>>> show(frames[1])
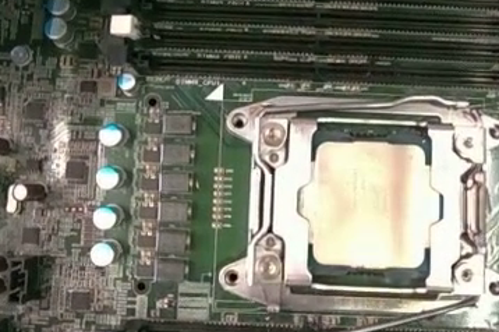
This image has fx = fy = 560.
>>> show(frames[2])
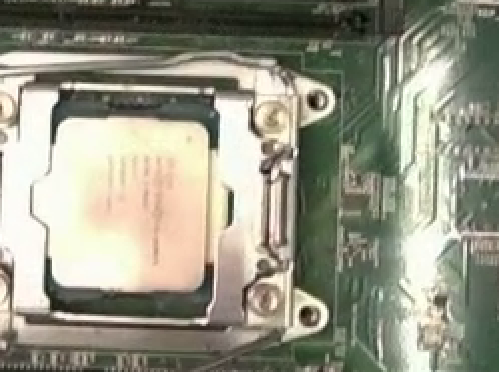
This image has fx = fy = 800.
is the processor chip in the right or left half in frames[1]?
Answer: right
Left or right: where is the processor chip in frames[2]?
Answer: left
